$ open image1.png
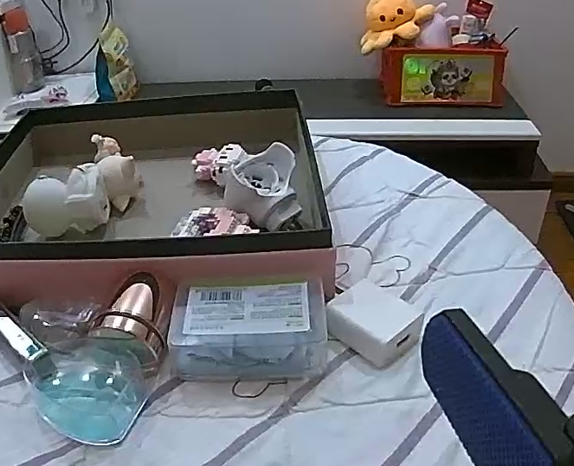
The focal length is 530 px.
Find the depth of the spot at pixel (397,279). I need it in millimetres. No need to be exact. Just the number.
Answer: 368
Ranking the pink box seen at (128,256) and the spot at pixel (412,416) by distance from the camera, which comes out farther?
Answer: pink box seen at (128,256)
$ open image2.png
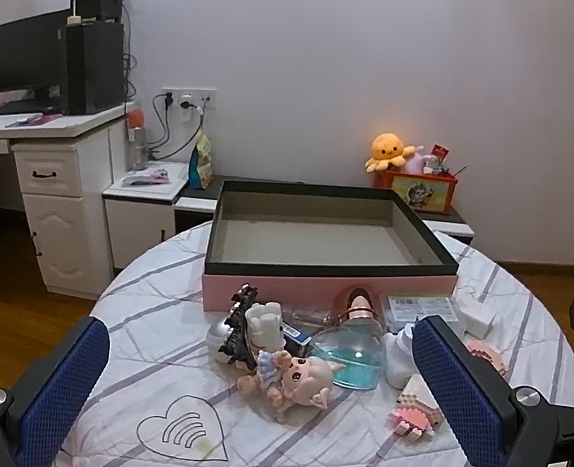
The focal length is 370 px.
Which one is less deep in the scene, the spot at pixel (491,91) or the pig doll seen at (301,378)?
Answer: pig doll seen at (301,378)
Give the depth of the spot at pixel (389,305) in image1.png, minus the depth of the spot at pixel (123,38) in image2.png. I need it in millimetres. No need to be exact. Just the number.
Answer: -980
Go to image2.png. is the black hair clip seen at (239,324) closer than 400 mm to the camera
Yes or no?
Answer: yes
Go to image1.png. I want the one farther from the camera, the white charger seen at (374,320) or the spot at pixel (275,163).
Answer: spot at pixel (275,163)
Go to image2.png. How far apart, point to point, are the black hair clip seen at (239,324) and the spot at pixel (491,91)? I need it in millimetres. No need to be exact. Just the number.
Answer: 1674
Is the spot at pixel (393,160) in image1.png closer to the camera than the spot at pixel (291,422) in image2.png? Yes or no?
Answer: no
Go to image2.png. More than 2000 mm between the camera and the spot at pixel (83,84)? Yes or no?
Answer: no
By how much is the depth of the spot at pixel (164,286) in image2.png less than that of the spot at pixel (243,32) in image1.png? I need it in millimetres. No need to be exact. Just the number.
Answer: 1069
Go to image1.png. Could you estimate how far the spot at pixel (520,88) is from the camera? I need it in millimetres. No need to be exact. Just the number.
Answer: 1526
